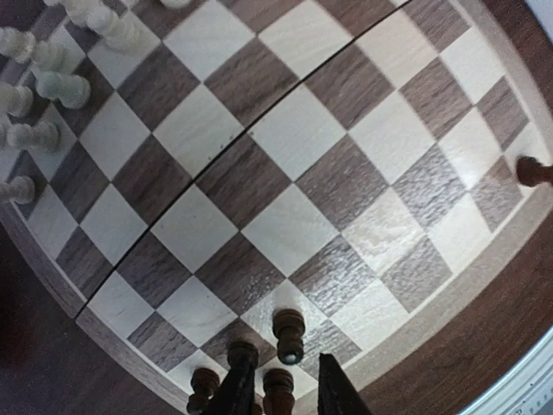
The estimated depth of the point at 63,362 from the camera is 6.7 inches.
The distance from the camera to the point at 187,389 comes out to 5.6 inches.
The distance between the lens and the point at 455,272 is 5.1 inches.
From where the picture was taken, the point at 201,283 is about 5.0 inches away.
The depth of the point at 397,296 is 5.2 inches.
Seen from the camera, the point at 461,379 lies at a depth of 6.9 inches.
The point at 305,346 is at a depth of 5.4 inches.
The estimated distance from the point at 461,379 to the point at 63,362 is 12.6 inches.
